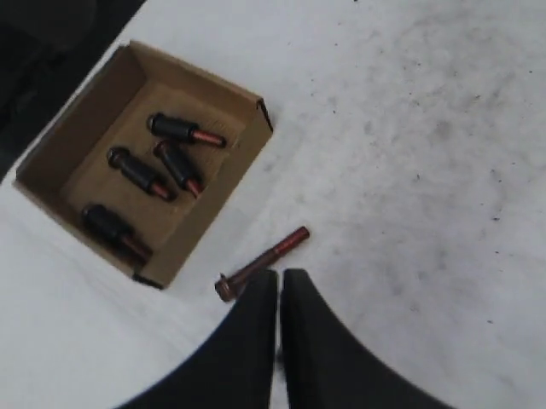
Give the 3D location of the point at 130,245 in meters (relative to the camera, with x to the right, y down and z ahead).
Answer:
(-0.107, 0.045, 0.317)

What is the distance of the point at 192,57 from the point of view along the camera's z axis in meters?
0.402

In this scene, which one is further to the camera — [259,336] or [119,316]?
[119,316]

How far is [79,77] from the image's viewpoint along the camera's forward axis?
0.428 m

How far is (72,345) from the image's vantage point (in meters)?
0.306

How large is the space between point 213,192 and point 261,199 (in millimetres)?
37

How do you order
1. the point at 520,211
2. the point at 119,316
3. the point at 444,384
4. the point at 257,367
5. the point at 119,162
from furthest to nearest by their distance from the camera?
the point at 119,162, the point at 119,316, the point at 520,211, the point at 444,384, the point at 257,367

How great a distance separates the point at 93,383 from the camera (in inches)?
11.43

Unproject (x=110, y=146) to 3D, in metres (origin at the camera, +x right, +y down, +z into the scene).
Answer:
(-0.146, -0.035, 0.378)

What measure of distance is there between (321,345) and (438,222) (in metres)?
0.222

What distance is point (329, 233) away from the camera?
29.2 centimetres

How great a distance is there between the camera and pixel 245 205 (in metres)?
0.318

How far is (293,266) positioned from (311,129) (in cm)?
11.0

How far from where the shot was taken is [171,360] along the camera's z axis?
28.3 cm

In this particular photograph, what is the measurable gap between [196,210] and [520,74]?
0.252 meters

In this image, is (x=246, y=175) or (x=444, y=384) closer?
(x=444, y=384)

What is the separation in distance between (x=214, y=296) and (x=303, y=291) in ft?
0.679

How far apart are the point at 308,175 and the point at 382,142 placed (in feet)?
0.195

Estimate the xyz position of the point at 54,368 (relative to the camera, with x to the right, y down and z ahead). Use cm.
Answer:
(-15.6, 13.0, 30.3)

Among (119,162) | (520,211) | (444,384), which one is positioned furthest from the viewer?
(119,162)

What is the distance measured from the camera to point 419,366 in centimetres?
24.3

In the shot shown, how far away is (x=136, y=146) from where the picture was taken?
1.214ft

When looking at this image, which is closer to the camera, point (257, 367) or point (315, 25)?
point (257, 367)
